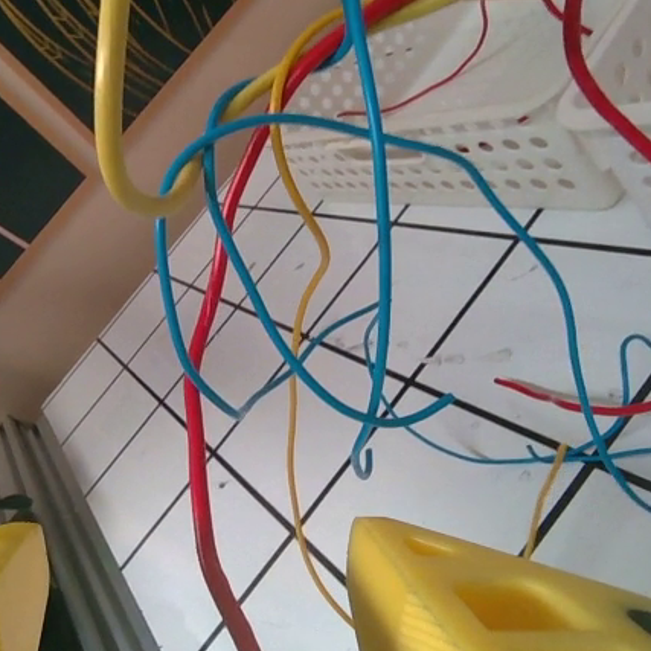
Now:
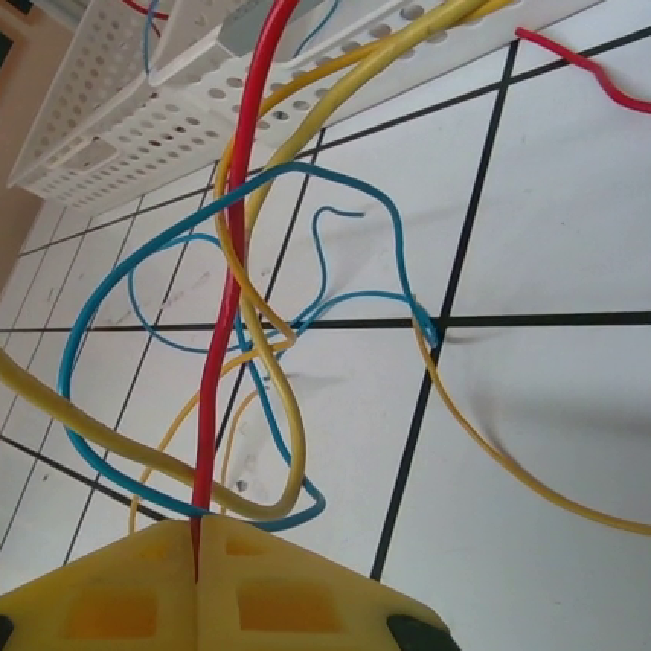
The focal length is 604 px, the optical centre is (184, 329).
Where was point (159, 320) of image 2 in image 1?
[417, 375]
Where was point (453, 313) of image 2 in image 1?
out of view
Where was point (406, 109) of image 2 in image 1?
out of view
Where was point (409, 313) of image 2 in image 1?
out of view
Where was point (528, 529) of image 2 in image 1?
out of view
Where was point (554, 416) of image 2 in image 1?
out of view
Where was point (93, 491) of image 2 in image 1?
[290, 538]
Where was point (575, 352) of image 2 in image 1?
out of view
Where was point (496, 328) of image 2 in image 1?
out of view
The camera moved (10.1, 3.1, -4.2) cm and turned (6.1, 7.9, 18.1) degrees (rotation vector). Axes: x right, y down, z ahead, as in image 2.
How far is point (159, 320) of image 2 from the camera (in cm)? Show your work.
Same point in image 1: (417, 375)
Lens distortion: small
With the camera's turn undone = (417, 375) rotated by (-6.1, -7.9, -18.1) degrees = (341, 376)
Shift in x = 341 − 159 = 182 px
Pixels from centre = 341 − 184 = 157 px
Depth = (focal length × move right − pixels from centre × move ahead) ÷ shift = (604 × 10.1 − 157 × (-4.2)) ÷ 182 = (6100.4 − (-659.4)) ÷ 182 = 6759.8 ÷ 182 = 37.1 cm
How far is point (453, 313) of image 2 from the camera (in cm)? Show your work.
Same point in image 1: out of view, so can't triangulate
Depth ≈ 20.4 cm
